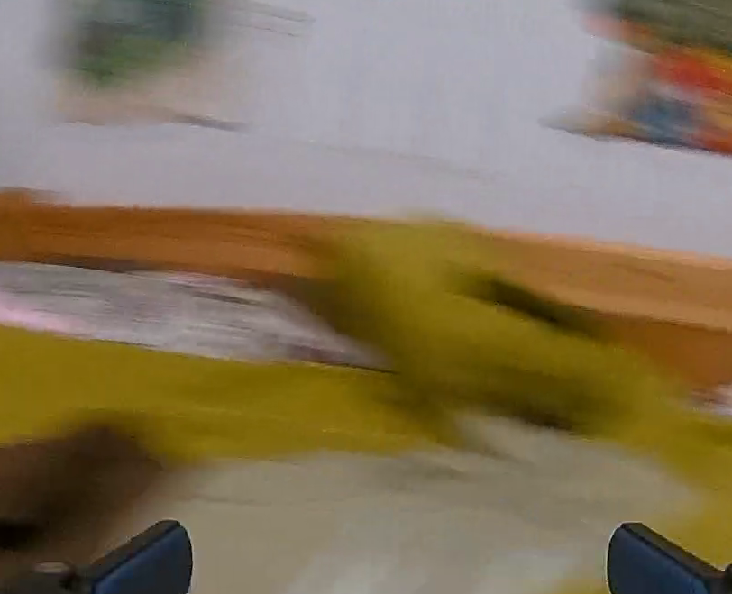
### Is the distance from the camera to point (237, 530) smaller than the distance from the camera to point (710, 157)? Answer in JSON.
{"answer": true}

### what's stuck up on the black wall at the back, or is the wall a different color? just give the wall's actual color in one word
White

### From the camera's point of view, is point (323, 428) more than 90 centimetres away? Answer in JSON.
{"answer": false}

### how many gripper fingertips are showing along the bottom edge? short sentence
There are two gripper fingertips showing.

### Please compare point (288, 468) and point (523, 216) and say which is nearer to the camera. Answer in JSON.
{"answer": "point (288, 468)"}

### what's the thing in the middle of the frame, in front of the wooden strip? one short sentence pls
It's a blurry yellow-green object that looks like bunched-up fabric.

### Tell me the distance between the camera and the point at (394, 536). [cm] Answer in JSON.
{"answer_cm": 37.9}

